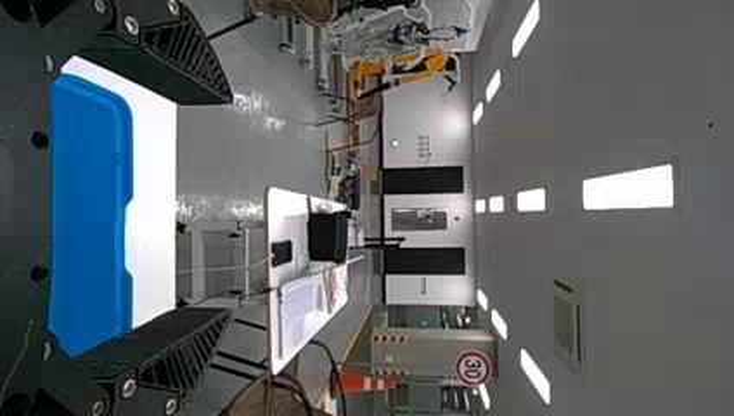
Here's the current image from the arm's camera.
Guess how far the spot at pixel (189, 134) is from the lens. No need to be exact.
2.0 m
What's the as-the-crow-flies distance from the spot at pixel (281, 160) to the spot at pixel (598, 226)? No need to be exact.
2.8 m
The spot at pixel (573, 32) or the spot at pixel (700, 389), which one's closer?
The spot at pixel (700, 389)
